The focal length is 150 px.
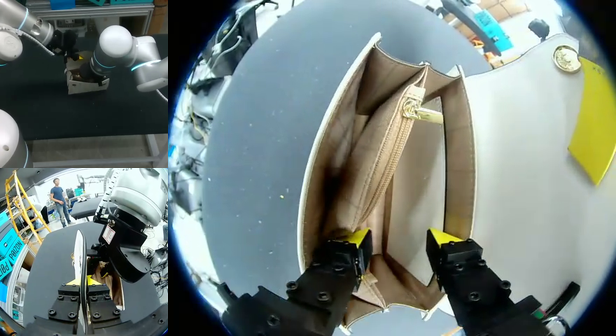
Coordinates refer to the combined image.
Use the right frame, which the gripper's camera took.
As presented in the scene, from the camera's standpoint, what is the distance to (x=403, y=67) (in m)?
0.070

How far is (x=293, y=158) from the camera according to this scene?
0.420 ft

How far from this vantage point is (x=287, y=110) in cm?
12.1

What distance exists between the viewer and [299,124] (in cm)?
13.0

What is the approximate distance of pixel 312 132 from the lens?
13.9 centimetres

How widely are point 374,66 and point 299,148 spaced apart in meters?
0.118

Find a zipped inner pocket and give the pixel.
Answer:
(390, 151)

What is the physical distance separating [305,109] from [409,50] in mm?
216

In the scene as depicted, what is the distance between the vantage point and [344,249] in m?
0.072

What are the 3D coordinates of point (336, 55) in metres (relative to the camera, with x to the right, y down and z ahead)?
(-0.088, -0.166, 0.145)

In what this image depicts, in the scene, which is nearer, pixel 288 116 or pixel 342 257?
pixel 342 257

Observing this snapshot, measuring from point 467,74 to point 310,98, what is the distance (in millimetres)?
382

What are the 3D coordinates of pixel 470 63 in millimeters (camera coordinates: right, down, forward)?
(224, -350, 333)

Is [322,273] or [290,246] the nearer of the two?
[322,273]

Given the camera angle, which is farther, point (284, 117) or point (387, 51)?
point (387, 51)

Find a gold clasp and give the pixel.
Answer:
(564, 58)

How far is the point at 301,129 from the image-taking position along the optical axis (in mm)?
132

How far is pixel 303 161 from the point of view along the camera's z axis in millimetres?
135

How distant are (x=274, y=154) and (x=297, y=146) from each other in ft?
0.097
